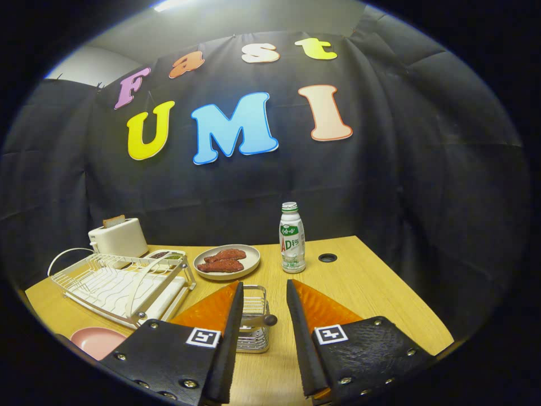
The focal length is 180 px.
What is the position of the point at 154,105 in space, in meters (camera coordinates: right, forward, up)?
(-0.571, 0.658, 0.567)

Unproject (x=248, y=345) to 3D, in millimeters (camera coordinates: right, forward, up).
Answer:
(-28, 173, -217)

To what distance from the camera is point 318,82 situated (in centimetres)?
59.3

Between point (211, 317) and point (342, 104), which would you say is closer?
point (211, 317)

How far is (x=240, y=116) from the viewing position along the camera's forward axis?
2.105ft

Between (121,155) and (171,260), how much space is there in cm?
75.4

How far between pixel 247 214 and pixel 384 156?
600mm

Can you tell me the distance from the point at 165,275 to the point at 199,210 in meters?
0.35

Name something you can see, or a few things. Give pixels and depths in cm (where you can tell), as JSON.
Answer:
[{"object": "dish rack", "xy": [122, 282], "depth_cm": 34.6}, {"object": "round pink plate", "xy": [93, 340]}, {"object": "cream toaster", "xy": [119, 237], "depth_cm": 47.3}, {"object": "upright plastic bottle", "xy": [292, 238], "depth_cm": 41.6}, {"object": "wood-grain counter", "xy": [378, 292], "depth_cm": 28.4}, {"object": "shallow pale dish", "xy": [227, 262], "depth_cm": 49.6}]

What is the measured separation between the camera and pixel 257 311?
0.28 meters

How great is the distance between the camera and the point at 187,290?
362 mm

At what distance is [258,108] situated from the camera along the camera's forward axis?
2.073ft

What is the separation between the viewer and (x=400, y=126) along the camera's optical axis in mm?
529

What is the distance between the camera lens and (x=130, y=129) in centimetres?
67.1

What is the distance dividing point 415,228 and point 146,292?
905mm

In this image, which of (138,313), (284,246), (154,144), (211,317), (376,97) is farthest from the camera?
(154,144)

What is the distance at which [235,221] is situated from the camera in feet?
2.28

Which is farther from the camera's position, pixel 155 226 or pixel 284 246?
pixel 155 226
